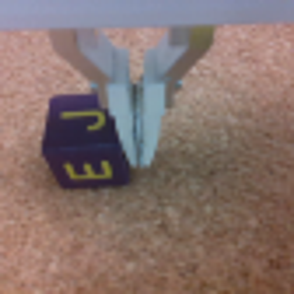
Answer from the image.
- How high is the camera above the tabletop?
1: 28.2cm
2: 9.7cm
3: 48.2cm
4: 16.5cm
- 4
